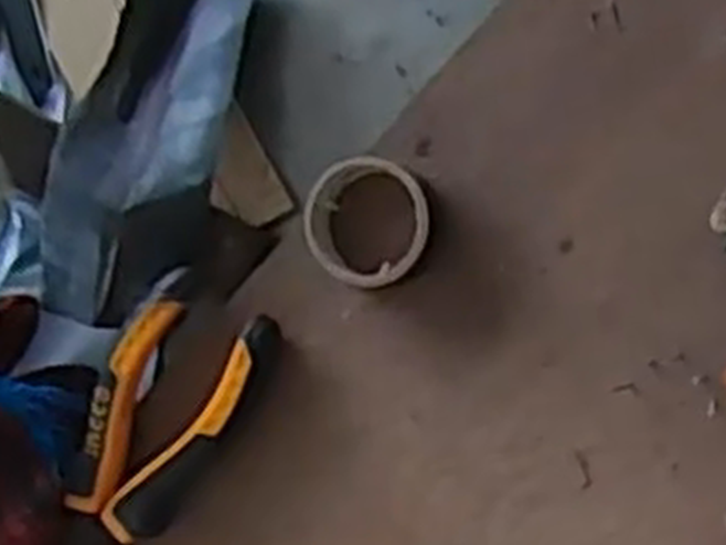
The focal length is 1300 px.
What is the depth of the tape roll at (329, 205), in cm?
45.1
